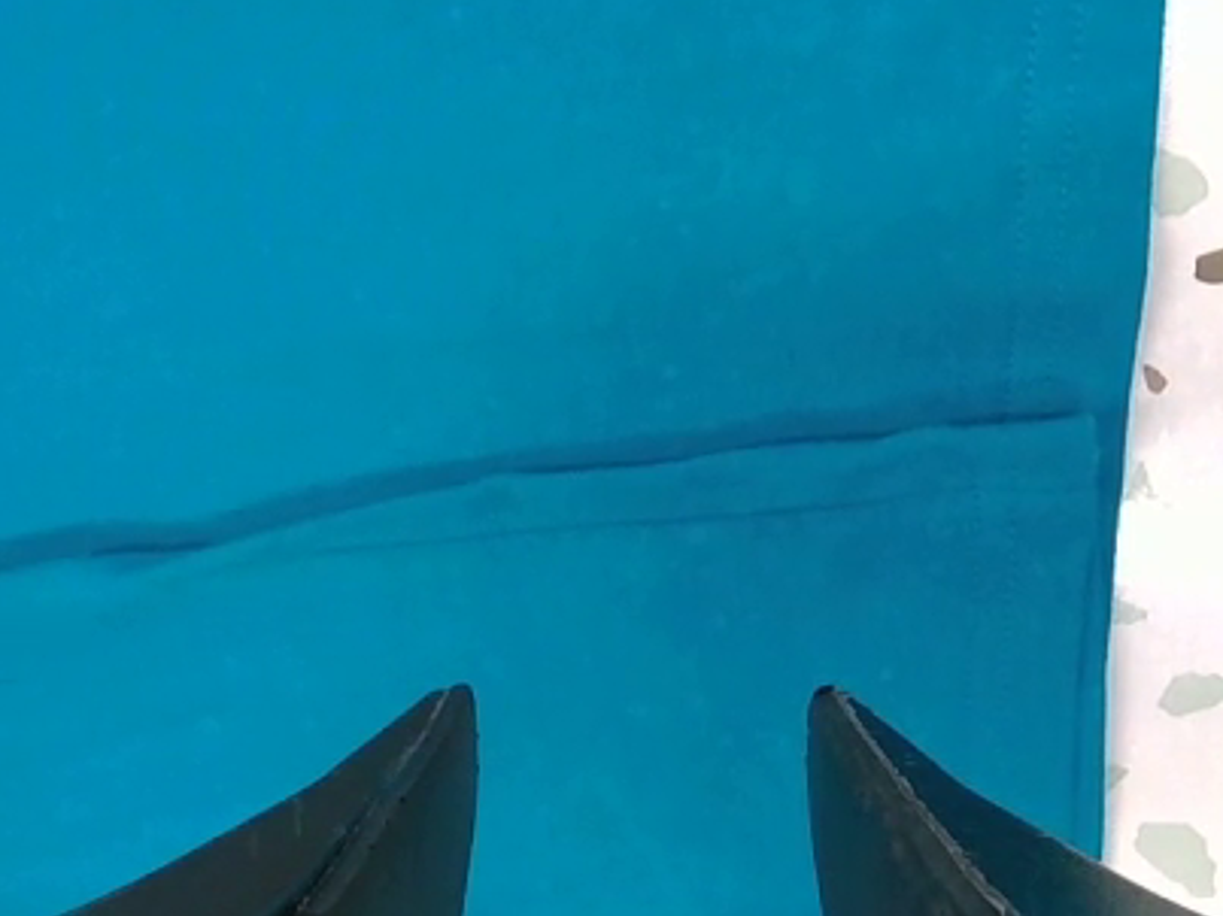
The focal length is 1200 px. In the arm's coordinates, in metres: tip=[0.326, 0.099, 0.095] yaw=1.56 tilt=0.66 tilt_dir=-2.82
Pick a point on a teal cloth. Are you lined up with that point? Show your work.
Teal cloth: pixel (135, 186)
Spot straight below the gripper: (752, 560)
Error right in the image: about -0.124 m
Error up in the image: about 0.071 m
Image right, in the arm's axes = (cos(yaw), sin(yaw)) = (cos(1.56), sin(1.56)) = (0.011, 1.000)
Image up, in the arm's axes = (-sin(yaw), cos(yaw)) = (-1.000, 0.011)
Move = error right * image right + error up * image up = -0.124 * (0.011, 1.000) + 0.071 * (-1.000, 0.011) = (-0.072, -0.123) m
Target = tip + move = (0.326, 0.099) + (-0.072, -0.123) = (0.254, -0.024) m
Distance to move = sqrt((-0.072)^2 + (-0.123)^2) = 0.143 m
Lined up (within 0.02 m)? 0.143 >= 0.02, so no
